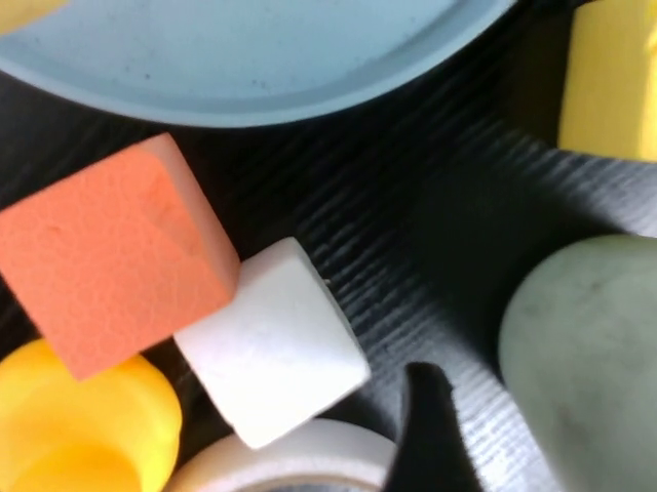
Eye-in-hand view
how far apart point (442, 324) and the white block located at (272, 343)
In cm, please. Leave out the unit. 5.5
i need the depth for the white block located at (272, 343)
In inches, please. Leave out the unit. 5.6
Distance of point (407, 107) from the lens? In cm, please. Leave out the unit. 16.1
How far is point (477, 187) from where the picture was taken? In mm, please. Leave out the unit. 168
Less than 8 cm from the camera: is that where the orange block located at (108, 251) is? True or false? False.
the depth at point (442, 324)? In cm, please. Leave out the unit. 17.4
